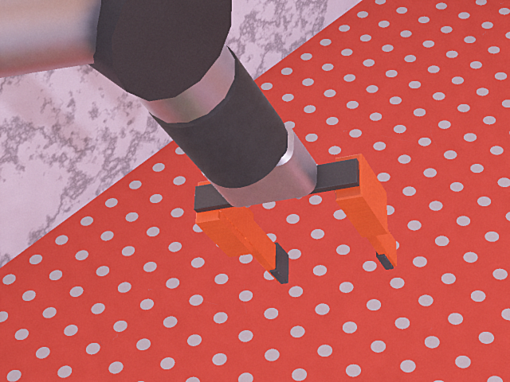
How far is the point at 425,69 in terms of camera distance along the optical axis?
130.3cm

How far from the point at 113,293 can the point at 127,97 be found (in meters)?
0.219

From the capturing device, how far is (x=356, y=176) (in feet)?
2.140

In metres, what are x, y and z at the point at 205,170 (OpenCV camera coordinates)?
(-0.028, -0.012, 0.613)

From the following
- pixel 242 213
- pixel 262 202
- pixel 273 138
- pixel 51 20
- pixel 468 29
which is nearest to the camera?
pixel 51 20

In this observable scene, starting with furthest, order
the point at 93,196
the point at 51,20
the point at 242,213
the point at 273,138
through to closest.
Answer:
the point at 93,196, the point at 242,213, the point at 273,138, the point at 51,20

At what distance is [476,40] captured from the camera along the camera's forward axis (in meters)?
1.330

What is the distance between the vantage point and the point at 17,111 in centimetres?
107.9

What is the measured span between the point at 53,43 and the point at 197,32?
0.072 meters

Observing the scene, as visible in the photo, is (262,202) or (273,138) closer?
(273,138)

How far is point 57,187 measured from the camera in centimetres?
116.7

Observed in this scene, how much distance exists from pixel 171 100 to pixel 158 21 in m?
0.065

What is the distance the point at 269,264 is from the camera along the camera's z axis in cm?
75.5

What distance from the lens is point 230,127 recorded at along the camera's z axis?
1.885ft

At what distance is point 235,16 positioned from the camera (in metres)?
1.253

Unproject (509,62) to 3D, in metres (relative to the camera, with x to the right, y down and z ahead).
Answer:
(0.304, -0.154, 1.293)

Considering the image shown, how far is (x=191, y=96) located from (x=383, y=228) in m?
0.196

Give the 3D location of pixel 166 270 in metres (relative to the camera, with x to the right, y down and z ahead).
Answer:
(-0.092, 0.083, 1.125)

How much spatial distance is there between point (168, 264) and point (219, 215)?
454mm

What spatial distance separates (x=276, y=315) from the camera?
3.493 feet

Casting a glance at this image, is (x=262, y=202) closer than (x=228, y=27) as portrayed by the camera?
No

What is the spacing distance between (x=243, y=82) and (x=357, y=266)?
21.74 inches
